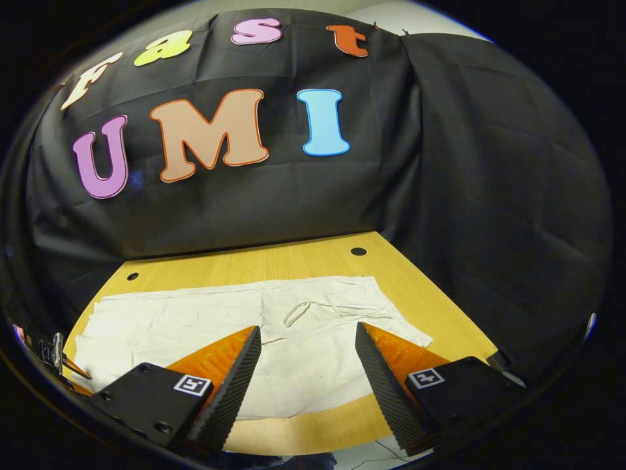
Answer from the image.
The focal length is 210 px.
Prompt: is the black booth wall at (473, 196) closer than 0.5 meters to the camera
True or false?
Response: false

Prompt: What is the true 3D distance from the table at (290, 261) to the point at (439, 203)?
Response: ~0.693 meters

Prompt: Find the distance between the point at (257, 202) and the black booth wall at (473, 196).
Response: ~0.829 meters

Prompt: What depth does the camera see the trousers at (212, 326) at?
Response: ~0.397 meters

Prompt: Estimate how far the trousers at (212, 326) lies from the point at (343, 224) in the physical scene.
Response: ~0.600 meters

Prompt: Is the gap between the camera and the point at (257, 202) smaller than 0.5 meters? True or false?
Response: false

Prompt: Give me the range from the camera to the table at (290, 261).
Response: ~0.664 meters

Prompt: What's the depth to the drawstring at (301, 310)?
Response: ~0.457 meters

